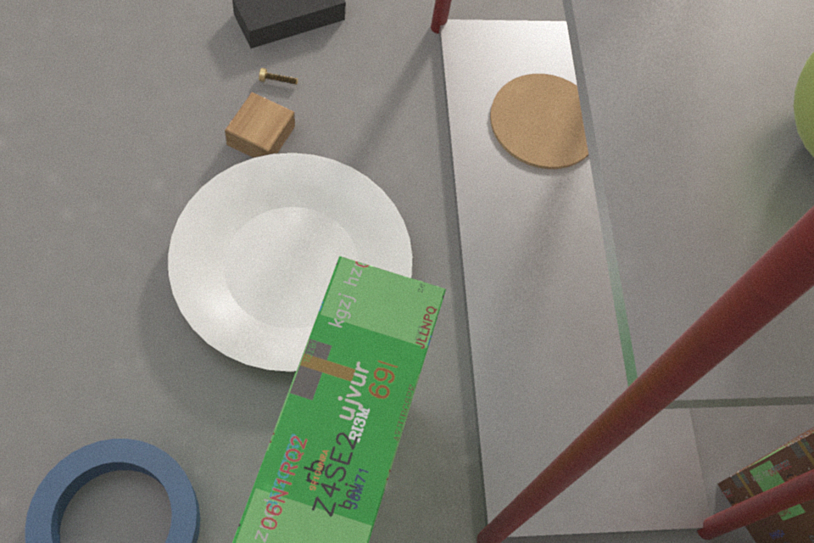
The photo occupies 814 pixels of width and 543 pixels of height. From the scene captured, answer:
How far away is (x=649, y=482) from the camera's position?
2.123 feet

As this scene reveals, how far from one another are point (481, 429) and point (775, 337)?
1.062 feet

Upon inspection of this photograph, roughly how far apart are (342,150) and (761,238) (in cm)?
43.9

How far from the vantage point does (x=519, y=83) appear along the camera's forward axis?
2.565ft

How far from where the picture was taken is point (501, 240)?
2.359 ft

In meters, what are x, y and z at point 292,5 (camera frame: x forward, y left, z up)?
(0.784, 0.099, 0.230)

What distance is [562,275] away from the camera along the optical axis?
711 mm

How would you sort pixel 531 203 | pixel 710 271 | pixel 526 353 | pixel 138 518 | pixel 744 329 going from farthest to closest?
1. pixel 531 203
2. pixel 526 353
3. pixel 138 518
4. pixel 710 271
5. pixel 744 329

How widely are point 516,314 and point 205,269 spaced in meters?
0.24

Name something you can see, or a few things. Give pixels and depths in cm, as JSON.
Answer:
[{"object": "bolt", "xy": [275, 77], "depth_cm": 76.9}, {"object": "coaster", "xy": [540, 121], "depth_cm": 76.7}]

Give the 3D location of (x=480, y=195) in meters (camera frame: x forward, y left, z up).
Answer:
(0.735, -0.059, 0.062)

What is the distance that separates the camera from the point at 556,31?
816 millimetres

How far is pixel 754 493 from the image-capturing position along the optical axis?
2.040ft

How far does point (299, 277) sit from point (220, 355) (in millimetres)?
85

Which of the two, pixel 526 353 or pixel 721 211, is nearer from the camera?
pixel 721 211

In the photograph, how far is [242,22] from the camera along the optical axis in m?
0.78

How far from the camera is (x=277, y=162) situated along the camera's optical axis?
2.362 feet
